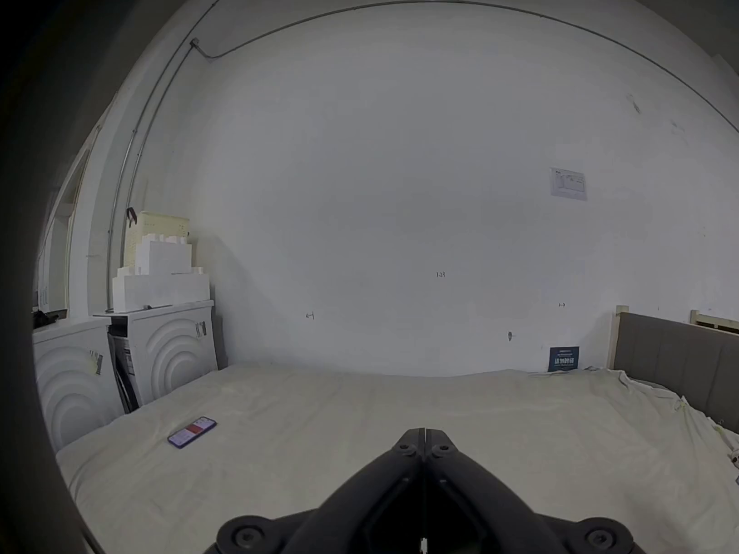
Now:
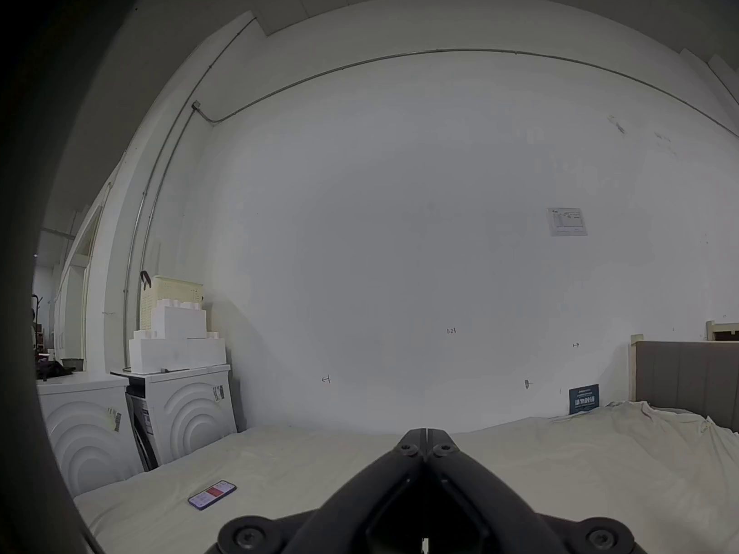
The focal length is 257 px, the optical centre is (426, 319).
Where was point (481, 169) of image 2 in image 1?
[488, 119]
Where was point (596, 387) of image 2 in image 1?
[576, 349]
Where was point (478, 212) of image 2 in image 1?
[480, 161]
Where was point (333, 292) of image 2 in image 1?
[323, 227]
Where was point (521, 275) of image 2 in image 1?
[516, 228]
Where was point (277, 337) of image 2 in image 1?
[262, 271]
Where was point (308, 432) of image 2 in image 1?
[289, 369]
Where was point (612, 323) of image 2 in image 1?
[600, 290]
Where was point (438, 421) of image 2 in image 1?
[419, 364]
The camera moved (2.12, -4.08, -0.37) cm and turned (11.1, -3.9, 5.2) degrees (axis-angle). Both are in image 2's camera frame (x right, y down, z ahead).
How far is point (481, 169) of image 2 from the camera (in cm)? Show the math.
Match in image 1: (488, 119)
Lens distortion: too large to triangulate
Depth ≈ 122.5 cm
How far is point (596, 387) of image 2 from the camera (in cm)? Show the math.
Match in image 1: (576, 349)
Lens distortion: too large to triangulate
Depth ≈ 110.8 cm
